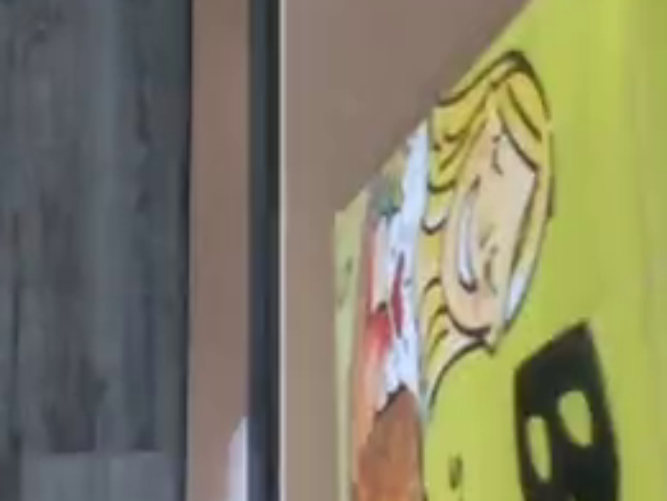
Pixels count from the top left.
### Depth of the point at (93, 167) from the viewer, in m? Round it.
approximately 1.04 m

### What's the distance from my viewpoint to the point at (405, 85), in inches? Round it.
approximately 12 in

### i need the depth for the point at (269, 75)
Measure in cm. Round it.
approximately 31 cm

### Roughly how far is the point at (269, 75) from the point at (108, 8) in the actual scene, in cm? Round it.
approximately 77 cm

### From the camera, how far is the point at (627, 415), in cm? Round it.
approximately 14 cm

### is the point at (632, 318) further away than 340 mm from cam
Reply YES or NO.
NO

